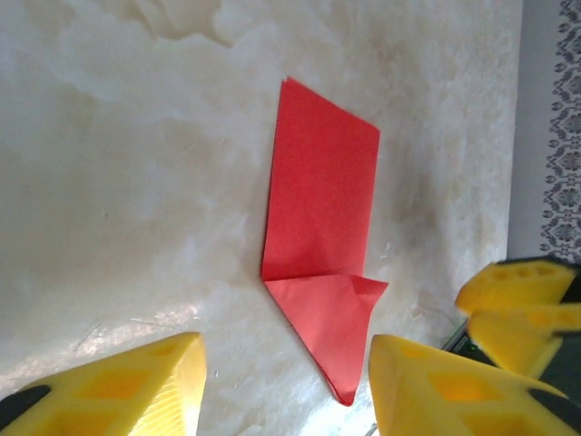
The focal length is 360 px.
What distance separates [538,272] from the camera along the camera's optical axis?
212 mm

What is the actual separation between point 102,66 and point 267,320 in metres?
0.133

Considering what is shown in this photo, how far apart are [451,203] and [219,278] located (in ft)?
0.979

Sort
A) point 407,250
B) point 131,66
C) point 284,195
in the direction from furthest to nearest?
1. point 407,250
2. point 284,195
3. point 131,66

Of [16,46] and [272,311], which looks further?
[272,311]

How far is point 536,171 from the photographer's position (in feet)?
1.989

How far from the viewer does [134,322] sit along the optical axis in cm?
13.2

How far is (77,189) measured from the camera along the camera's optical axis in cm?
11.4

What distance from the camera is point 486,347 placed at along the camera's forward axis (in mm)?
188

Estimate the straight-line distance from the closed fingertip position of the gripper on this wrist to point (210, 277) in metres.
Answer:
0.071

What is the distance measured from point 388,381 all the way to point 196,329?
0.315 feet

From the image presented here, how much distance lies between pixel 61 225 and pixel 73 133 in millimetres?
29

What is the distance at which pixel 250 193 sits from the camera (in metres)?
0.168

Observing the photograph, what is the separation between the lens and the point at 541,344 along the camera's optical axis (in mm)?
166

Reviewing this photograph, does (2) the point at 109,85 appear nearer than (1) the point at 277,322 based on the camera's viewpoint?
Yes

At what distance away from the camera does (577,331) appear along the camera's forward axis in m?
0.165

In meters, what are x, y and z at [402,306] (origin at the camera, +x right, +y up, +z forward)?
(0.101, -0.073, 0.306)

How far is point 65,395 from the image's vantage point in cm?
6.2

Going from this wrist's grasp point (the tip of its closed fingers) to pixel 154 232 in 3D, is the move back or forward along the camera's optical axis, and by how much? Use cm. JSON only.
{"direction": "forward", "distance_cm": 4.1}

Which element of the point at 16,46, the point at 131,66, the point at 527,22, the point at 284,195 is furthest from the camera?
the point at 527,22

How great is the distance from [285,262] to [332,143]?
76mm

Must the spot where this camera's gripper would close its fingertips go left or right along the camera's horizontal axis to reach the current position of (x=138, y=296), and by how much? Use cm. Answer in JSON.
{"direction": "left", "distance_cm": 5.5}

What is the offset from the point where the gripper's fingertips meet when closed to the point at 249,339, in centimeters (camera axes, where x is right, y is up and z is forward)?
(-1.8, -2.4, 8.2)

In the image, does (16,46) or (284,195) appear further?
(284,195)

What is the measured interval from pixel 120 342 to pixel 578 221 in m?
0.706

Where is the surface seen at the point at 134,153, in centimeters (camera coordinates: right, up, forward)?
(-5.3, 2.4, 12.7)

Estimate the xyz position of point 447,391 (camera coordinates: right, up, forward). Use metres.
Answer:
(0.033, -0.035, 0.072)
